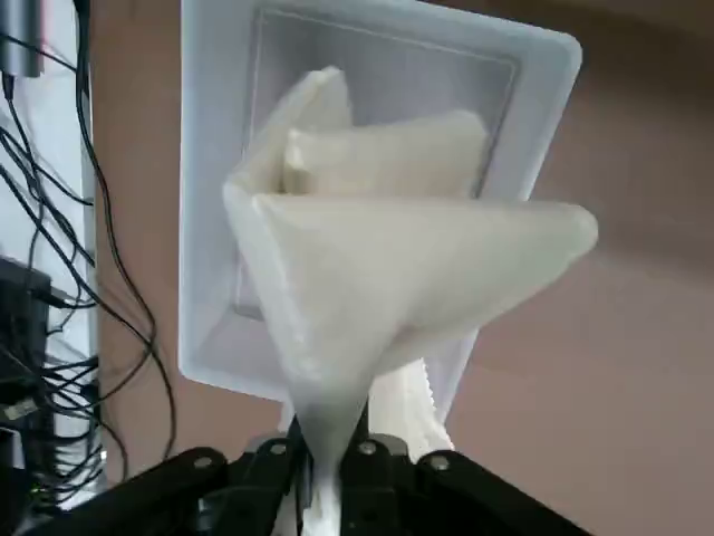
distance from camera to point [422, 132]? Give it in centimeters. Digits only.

14.8

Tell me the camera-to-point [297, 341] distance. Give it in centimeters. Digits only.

11.5

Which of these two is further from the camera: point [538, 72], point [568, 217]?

point [538, 72]

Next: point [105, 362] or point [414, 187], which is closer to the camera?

point [414, 187]

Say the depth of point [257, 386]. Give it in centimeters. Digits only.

39.5

